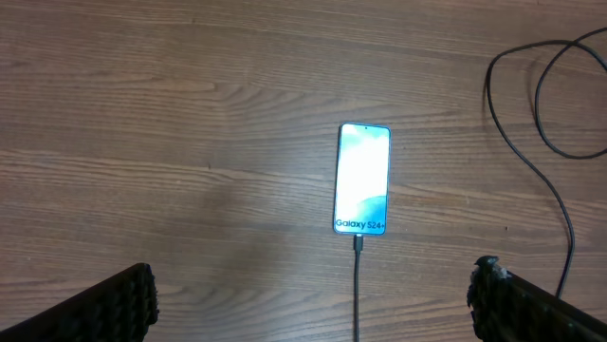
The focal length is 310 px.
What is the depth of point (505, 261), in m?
0.462
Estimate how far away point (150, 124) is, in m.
0.430
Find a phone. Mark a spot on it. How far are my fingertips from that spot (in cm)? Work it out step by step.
Where the fingertips would meet: pixel (301, 281), depth ~ 9.5 cm
Phone: pixel (363, 155), depth ~ 44.8 cm
Ahead = object depth - fingertip depth = 44.8 - 9.5 = 35.3 cm
Right of the fingertips ~ 8.7 cm
Down from the fingertips ~ -5.7 cm
Straight-line distance = sqrt(ahead**2 + right**2 + down**2) = sqrt(35.3**2 + 8.7**2 + (-5.7)**2) = 36.8 cm
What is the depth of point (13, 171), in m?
0.407
